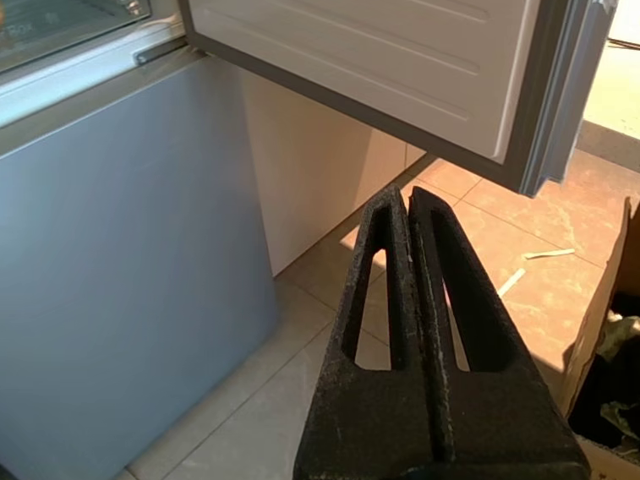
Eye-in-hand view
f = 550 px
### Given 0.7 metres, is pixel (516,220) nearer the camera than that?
No.

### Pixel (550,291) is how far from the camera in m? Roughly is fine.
It's about 1.42 metres away.

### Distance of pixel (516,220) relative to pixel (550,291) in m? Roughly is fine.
I get 0.28 metres.

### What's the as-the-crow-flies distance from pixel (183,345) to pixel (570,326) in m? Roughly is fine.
About 0.93 metres, straight-line.

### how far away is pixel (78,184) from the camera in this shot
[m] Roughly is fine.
Roughly 0.78 metres.

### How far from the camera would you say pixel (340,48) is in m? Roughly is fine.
It's 0.62 metres away.

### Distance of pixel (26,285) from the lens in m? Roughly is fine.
I'd estimate 0.79 metres.

